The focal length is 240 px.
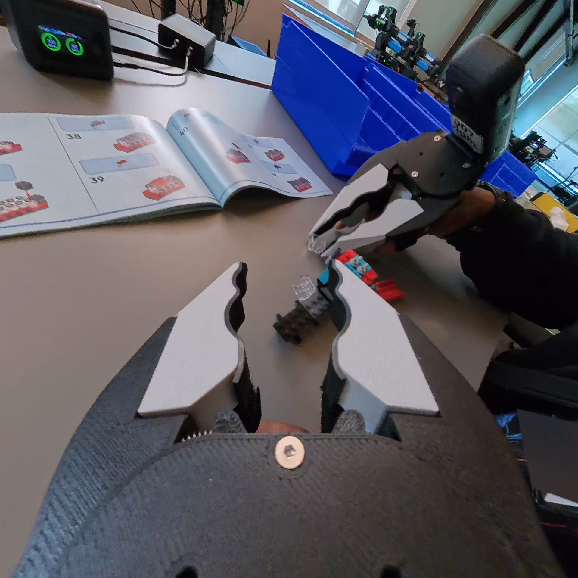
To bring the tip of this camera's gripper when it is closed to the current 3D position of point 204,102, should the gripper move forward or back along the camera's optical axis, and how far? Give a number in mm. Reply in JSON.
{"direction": "forward", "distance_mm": 192}

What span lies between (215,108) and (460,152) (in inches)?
12.57

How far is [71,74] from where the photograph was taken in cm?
25.5

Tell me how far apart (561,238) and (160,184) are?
43.1 centimetres

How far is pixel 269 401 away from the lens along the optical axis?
0.520 ft

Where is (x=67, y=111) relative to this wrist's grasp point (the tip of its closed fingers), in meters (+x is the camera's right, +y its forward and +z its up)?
(-0.207, 0.074, 0.149)

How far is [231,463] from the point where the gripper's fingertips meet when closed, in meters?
0.116

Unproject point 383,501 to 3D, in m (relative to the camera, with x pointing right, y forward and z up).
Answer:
(0.017, 0.044, -0.038)

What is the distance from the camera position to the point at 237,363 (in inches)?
2.91

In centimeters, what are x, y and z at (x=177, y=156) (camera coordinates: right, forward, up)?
(-10.9, 23.8, 13.0)

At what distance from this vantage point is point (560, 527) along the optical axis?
0.184 metres

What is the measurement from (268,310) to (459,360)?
0.216 m

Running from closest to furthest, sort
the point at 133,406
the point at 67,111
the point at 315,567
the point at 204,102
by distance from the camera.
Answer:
the point at 315,567 < the point at 133,406 < the point at 67,111 < the point at 204,102

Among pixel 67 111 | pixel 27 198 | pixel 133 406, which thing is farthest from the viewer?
pixel 67 111

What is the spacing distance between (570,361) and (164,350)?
370mm

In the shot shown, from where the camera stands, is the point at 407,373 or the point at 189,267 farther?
the point at 189,267

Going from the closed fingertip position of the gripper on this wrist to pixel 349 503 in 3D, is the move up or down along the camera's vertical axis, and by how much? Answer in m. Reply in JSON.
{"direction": "down", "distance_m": 0.055}

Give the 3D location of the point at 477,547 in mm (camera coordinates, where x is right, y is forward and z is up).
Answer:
(30, 39, -42)

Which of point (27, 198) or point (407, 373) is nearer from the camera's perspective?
point (407, 373)

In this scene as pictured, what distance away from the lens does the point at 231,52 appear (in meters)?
0.511

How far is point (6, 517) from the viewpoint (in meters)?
0.094

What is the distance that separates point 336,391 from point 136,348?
0.415 feet

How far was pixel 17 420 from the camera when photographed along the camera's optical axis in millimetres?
110

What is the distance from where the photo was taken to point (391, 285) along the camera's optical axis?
27.1 cm

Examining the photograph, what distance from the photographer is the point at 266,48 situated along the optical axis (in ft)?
8.063

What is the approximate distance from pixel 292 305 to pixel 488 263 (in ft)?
0.881

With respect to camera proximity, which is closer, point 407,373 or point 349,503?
point 349,503
